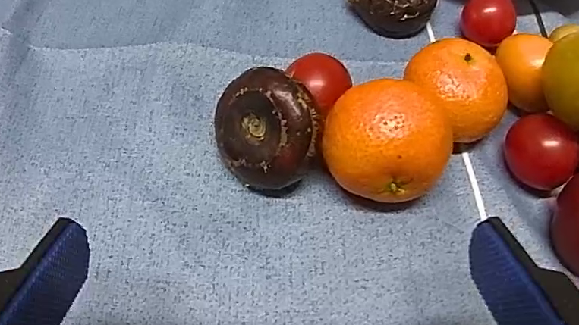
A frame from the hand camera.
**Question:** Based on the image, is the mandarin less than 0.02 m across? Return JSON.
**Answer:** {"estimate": false}

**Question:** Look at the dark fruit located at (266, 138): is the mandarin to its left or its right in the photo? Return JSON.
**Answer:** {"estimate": "right"}

